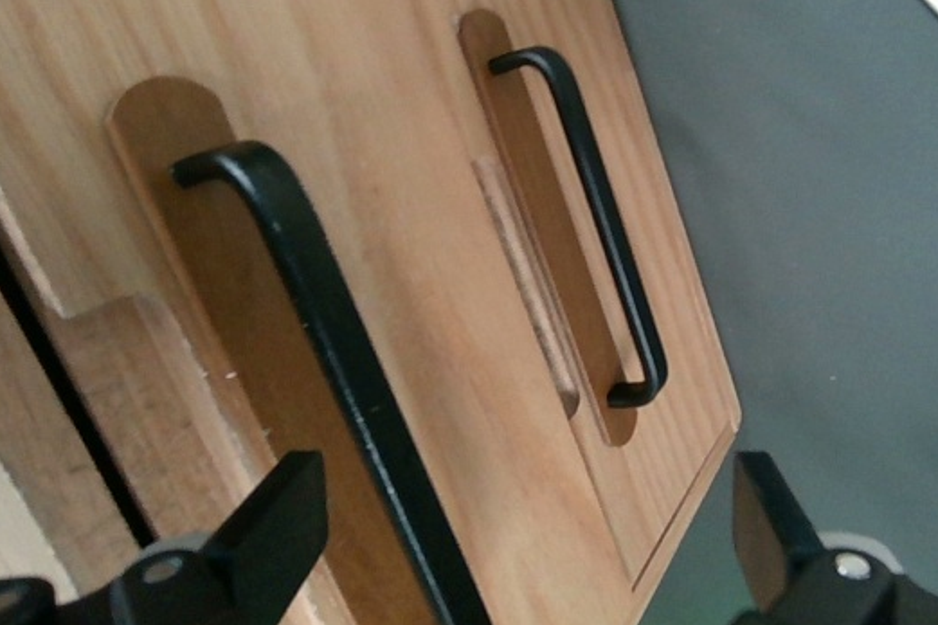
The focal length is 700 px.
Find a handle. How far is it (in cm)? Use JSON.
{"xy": [261, 177], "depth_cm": 16.3}
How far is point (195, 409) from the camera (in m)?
0.175
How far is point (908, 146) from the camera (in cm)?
34.8
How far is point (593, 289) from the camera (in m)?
0.328
